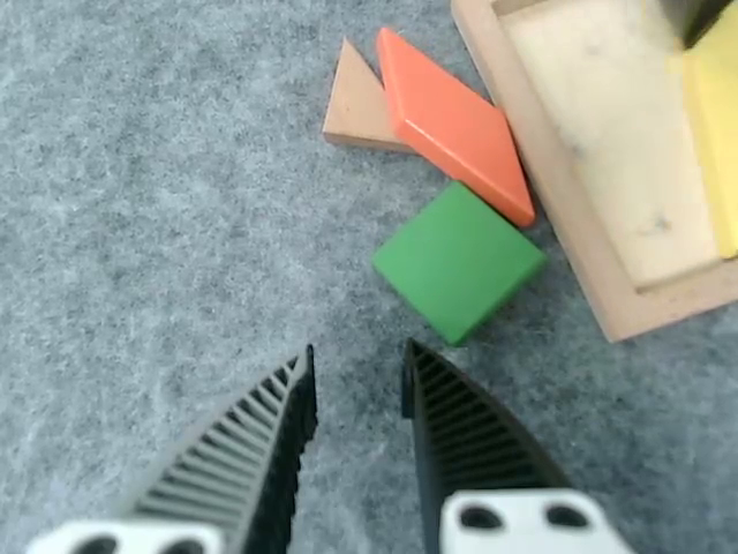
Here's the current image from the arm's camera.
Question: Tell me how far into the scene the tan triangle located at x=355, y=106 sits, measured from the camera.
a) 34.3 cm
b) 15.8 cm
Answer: b

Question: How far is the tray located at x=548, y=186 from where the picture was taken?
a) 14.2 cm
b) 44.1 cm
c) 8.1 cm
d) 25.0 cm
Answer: a

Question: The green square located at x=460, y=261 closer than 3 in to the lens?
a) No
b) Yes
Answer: a

